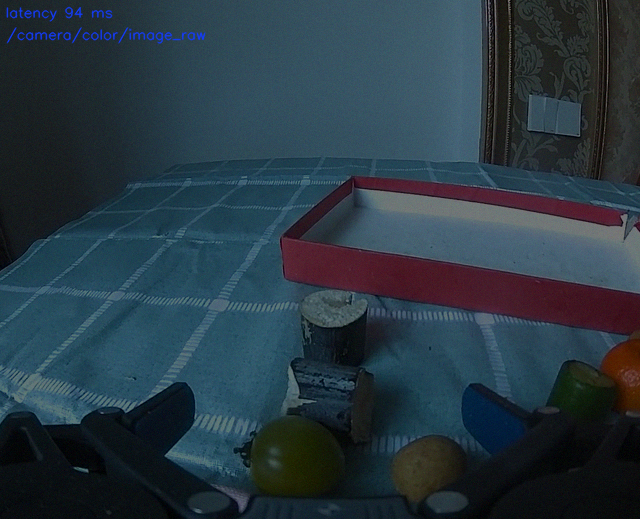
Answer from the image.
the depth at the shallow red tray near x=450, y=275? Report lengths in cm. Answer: 25.4 cm
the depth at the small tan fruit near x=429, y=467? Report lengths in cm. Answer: 12.9 cm
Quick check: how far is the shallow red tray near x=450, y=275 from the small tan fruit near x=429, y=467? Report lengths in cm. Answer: 14.8 cm
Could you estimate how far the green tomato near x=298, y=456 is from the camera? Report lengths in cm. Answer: 12.6 cm
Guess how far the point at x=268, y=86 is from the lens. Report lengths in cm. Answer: 84.4 cm
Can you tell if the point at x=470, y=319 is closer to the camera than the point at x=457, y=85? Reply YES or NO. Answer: YES
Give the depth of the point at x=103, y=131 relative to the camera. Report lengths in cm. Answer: 82.9 cm
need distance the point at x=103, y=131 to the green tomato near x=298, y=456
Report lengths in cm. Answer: 94.2 cm
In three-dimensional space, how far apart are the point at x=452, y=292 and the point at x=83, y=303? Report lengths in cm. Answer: 27.8 cm
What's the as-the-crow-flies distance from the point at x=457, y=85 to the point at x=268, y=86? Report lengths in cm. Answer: 44.3 cm
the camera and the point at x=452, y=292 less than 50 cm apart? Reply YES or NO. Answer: YES
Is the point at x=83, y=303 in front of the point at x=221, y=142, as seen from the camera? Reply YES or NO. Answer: YES
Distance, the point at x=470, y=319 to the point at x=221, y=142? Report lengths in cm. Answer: 77.3 cm
